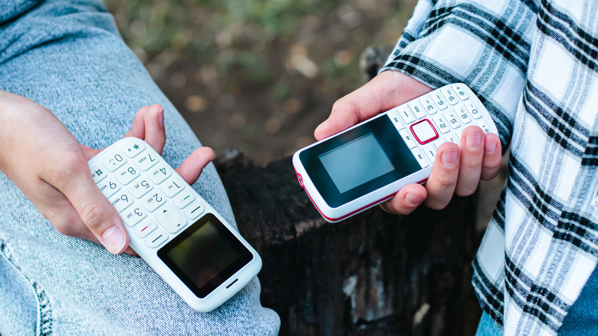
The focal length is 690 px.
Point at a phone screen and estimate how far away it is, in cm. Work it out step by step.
Pixel: (359, 161)
Opposite edges: (310, 178), (406, 146)
Apparent size = √((406 - 310)² + (178 - 146)²) = 101 px
True size ≈ 6.4 cm
Distance from the camera = focal length × true size / apparent size = 690 × 6.4 / 101 = 43.7 cm
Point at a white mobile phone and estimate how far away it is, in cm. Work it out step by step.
Pixel: (386, 151)
Opposite edges: (308, 194), (478, 100)
Apparent size = √((478 - 308)² + (194 - 100)²) = 194 px
True size ≈ 12.2 cm
Distance from the camera = focal length × true size / apparent size = 690 × 12.2 / 194 = 43.4 cm
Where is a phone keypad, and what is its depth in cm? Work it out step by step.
Pixel: (146, 192)
Opposite edges: (105, 149), (183, 228)
Apparent size = √((183 - 105)² + (228 - 149)²) = 111 px
True size ≈ 6.6 cm
Distance from the camera = focal length × true size / apparent size = 690 × 6.6 / 111 = 41.0 cm
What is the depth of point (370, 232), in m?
0.511
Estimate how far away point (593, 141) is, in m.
0.363
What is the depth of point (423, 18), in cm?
46.3
